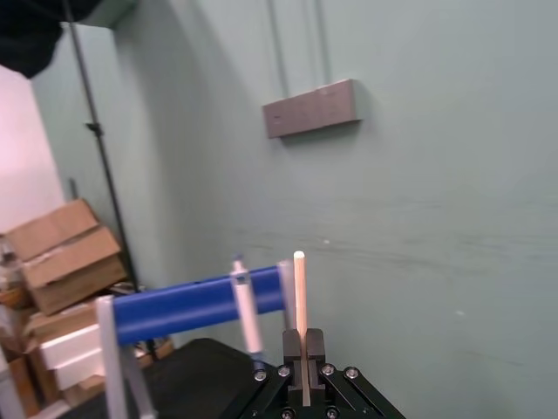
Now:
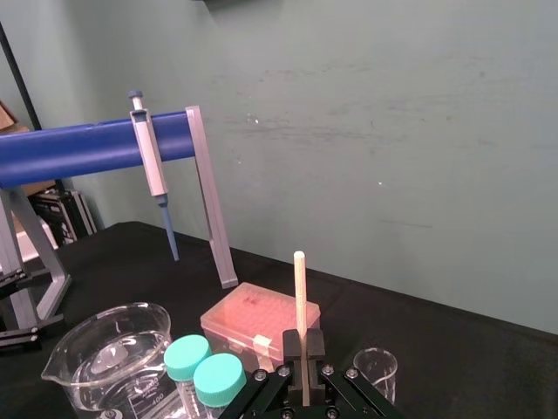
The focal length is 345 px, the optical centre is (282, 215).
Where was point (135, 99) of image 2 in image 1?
[237, 262]
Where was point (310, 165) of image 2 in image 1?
[384, 288]
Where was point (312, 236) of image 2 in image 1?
[386, 358]
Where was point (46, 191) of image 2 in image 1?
[117, 284]
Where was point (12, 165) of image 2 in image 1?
[130, 323]
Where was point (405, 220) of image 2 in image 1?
[494, 355]
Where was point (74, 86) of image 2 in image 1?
[155, 195]
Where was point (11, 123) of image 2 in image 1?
[98, 224]
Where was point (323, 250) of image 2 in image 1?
[399, 374]
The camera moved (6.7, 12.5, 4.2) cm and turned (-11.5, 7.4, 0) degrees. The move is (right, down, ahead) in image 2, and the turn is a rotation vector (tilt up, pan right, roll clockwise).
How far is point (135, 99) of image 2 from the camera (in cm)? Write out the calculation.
In image 1: (237, 262)
Lens distortion: small
With the camera's turn undone = (237, 262) rotated by (11.5, -7.4, 0) degrees = (191, 193)
Shift in y = 193 - 99 = 94 px
Pixels from centre = 193 - 215 = -22 px
Depth = (focal length * move down - pixels from centre * move ahead) / shift = (345 * 12.5 - (-22) * 4.2) / 94 = (4312.5 - (-92.4)) / 94 = 4404.9 / 94 = 46.9 cm
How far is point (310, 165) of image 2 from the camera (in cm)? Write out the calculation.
In image 1: (384, 288)
Lens distortion: small
With the camera's turn undone = (384, 288) rotated by (11.5, -7.4, 0) degrees = (335, 217)
Shift in y = 217 - 165 = 52 px
Pixels from centre = 217 - 215 = 2 px
Depth = (focal length * move down - pixels from centre * move ahead) / shift = (345 * 12.5 - 2 * 4.2) / 52 = (4312.5 - 8.4) / 52 = 4304.1 / 52 = 82.8 cm
